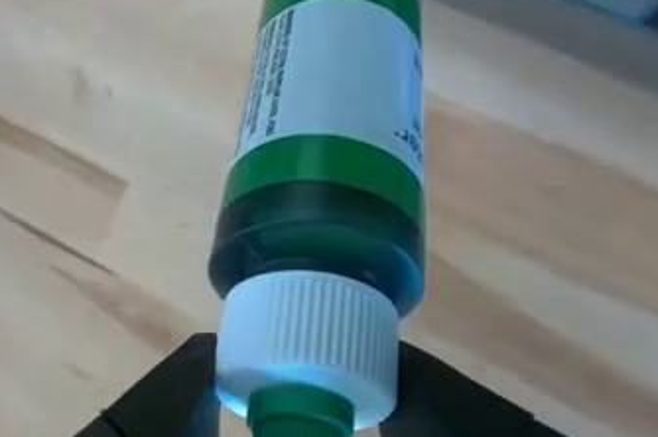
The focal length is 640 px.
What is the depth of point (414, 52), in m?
0.113
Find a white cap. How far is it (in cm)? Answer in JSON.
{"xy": [306, 333], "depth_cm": 8.4}
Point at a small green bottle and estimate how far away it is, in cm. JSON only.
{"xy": [316, 264], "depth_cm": 9.1}
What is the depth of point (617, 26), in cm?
23.0
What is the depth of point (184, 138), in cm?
29.2
